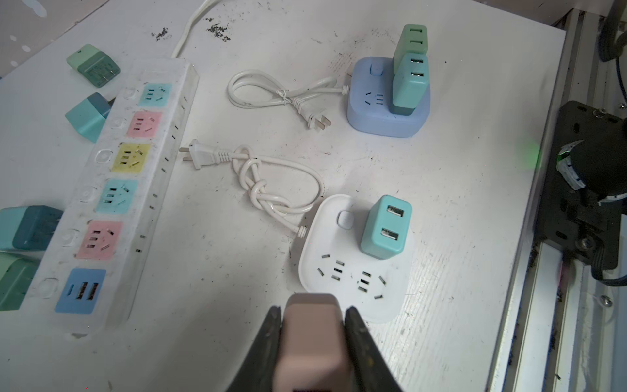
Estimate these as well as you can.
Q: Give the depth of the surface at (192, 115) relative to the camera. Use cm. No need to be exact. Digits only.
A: 30
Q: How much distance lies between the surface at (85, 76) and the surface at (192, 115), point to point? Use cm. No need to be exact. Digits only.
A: 16
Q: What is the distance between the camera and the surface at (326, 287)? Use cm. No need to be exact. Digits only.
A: 20
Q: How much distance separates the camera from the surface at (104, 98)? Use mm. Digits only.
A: 287
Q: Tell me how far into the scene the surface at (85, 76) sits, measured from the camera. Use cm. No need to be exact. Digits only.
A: 30
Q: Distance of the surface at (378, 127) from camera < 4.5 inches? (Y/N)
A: N.
